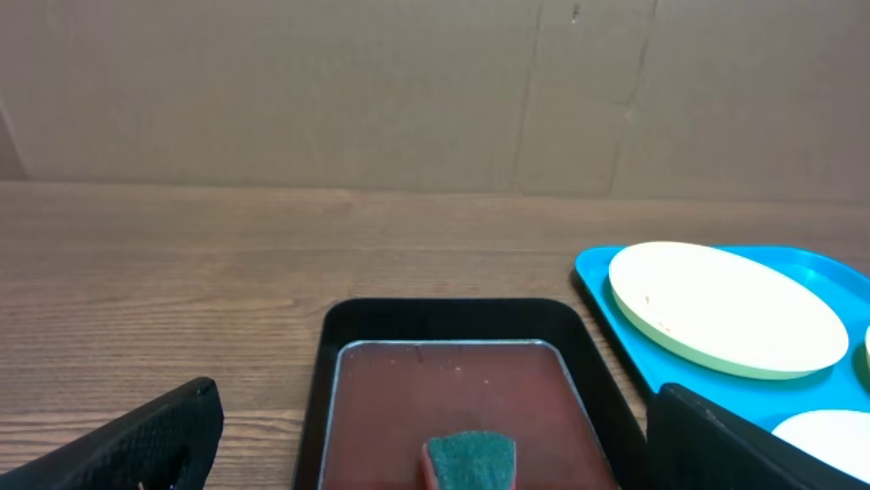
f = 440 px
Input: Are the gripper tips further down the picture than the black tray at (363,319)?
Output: Yes.
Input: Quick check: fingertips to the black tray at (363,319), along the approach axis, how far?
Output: The remaining forward travel before the fingers are even with the black tray at (363,319) is 8.1 inches.
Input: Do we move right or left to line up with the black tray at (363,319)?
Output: From the hand's current position, the black tray at (363,319) is to the left.
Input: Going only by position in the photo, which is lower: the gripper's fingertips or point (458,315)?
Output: The gripper's fingertips are lower in the photo.
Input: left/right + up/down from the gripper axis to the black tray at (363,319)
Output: The sideways and vertical offset from the gripper's axis to the black tray at (363,319) is 2.2 inches to the left and 4.9 inches down.
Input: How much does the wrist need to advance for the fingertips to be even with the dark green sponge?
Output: To be level with the dark green sponge, the gripper must still advance 3.6 inches.
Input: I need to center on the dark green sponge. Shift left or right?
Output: The dark green sponge is positioned to the gripper's right.
